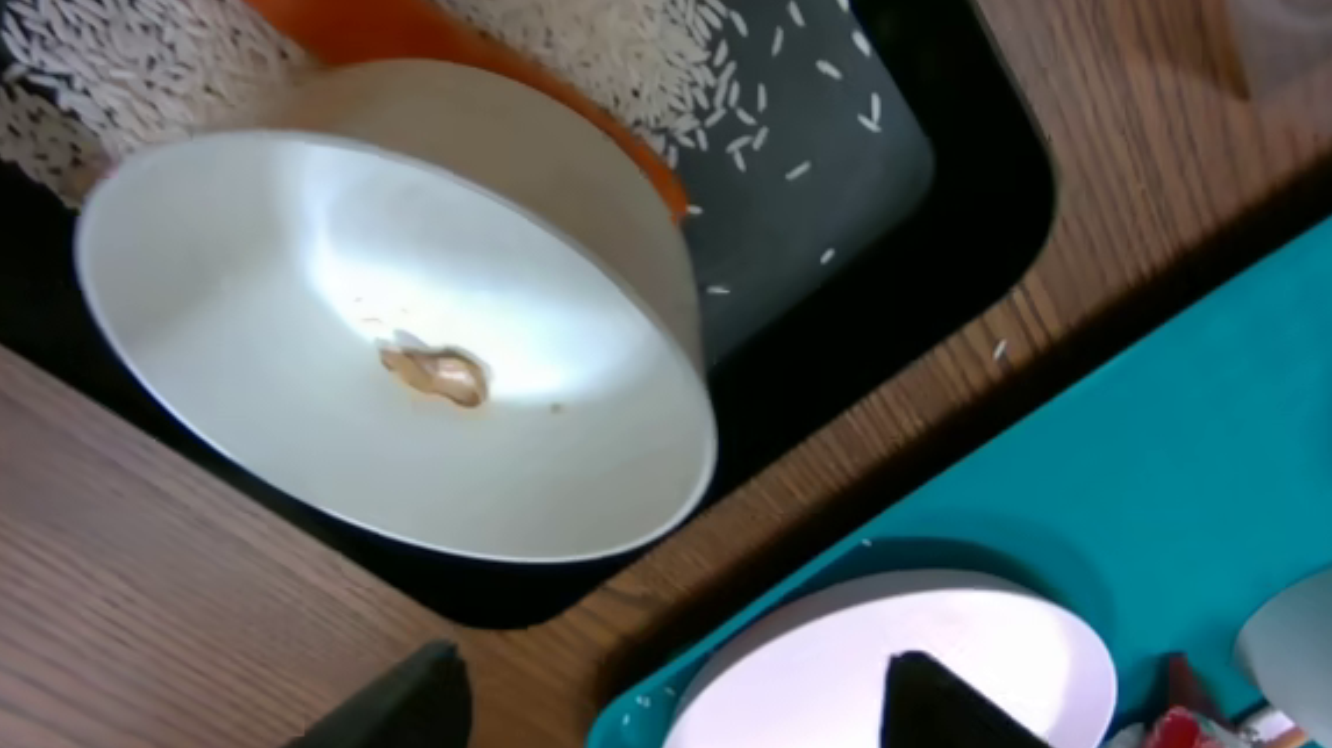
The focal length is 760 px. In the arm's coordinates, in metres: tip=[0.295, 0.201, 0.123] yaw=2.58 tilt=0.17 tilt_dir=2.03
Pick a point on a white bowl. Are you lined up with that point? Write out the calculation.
White bowl: at (431, 217)
Where the gripper would land: (610, 313)
Gap right in the image ~ -0.041 m
Gap up in the image ~ 0.026 m
Image right, in the arm's axes = (cos(yaw), sin(yaw)) = (cos(2.58), sin(2.58)) = (-0.846, 0.533)
Image up, in the arm's axes = (-sin(yaw), cos(yaw)) = (-0.533, -0.846)
Move = gap right * image right + gap up * image up = -0.041 * (-0.846, 0.533) + 0.026 * (-0.533, -0.846) = (0.021, -0.044) m
New position = tip + move = (0.295, 0.201) + (0.021, -0.044) = (0.316, 0.157) m
Length of the move = sqrt(0.021**2 + (-0.044)**2) = 0.049 m
Lined up (within 0.02 m)? 0.049 >= 0.02, so no
